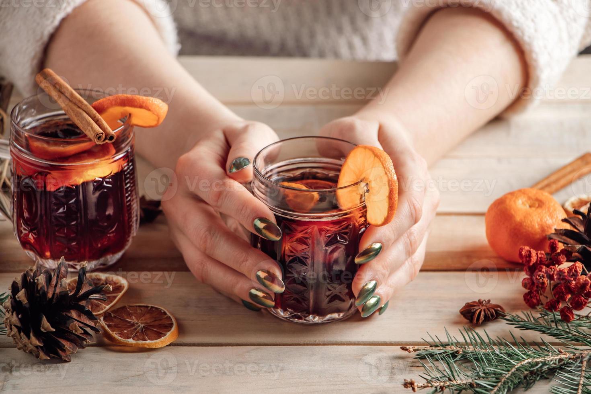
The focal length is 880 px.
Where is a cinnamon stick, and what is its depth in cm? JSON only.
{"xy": [75, 107], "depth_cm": 52.9}
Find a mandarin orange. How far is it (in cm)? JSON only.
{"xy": [522, 221], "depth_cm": 58.8}
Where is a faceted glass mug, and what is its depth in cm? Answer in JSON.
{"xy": [309, 227], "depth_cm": 51.5}
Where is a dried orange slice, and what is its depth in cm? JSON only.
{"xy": [369, 183], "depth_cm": 50.7}
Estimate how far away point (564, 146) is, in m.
0.733
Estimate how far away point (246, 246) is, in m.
0.546
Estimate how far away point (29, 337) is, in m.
0.499
